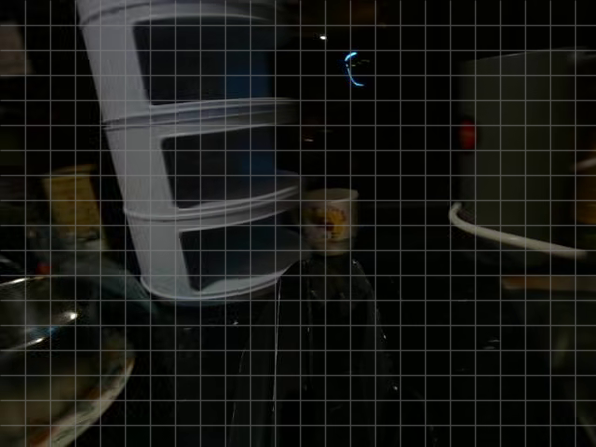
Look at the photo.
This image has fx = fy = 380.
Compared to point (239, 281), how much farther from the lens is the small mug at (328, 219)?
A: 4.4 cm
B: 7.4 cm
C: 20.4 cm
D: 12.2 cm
B
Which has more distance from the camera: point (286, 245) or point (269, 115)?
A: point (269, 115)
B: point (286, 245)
B
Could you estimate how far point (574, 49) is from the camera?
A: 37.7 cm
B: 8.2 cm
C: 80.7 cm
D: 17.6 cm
A
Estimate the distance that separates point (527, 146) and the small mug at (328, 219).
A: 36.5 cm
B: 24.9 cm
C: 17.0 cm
B
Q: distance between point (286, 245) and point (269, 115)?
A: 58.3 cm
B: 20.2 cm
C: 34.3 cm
B
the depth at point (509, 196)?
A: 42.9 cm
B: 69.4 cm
A
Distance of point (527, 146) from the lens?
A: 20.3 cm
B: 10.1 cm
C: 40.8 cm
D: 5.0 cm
C
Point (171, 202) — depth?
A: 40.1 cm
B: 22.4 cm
A
